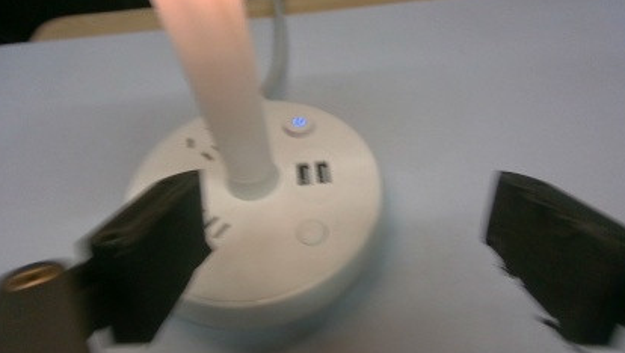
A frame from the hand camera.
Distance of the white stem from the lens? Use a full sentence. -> Relative to the camera, the white stem sits at a depth of 10 cm.
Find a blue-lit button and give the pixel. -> (x=298, y=124)
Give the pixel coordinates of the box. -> The camera can't see the box from here.
